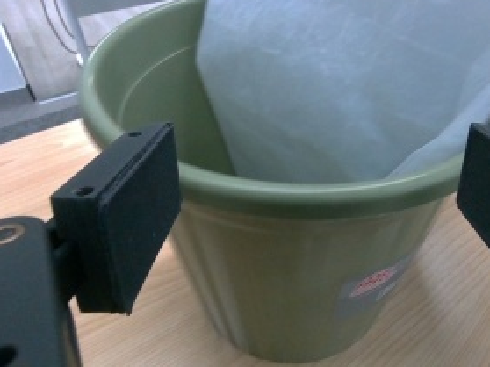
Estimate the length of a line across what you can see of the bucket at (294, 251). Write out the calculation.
Real size ≈ 18.9 cm
Opposite edges: (81, 84), (396, 280)
Size in the image = √((396 − 81)² + (280 − 84)²) = 371 px
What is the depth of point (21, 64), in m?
1.82
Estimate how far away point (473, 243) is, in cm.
35.2
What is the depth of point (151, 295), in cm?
30.3
